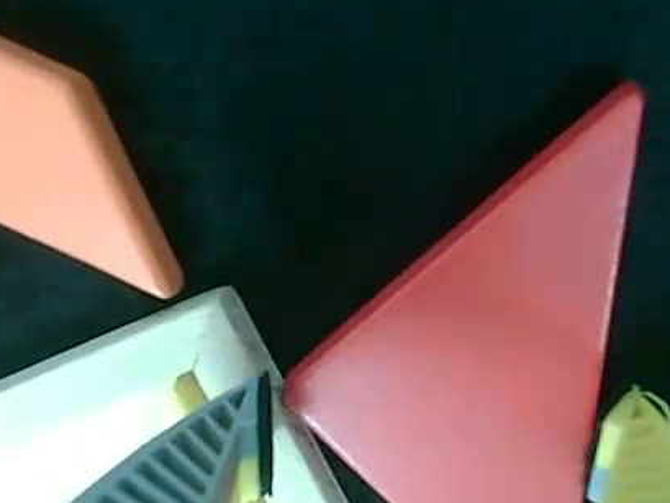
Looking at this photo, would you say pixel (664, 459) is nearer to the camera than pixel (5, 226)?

Yes

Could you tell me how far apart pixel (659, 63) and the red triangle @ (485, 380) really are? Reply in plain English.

approx 5.1 cm

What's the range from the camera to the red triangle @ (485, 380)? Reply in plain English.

The depth is 11.3 cm.

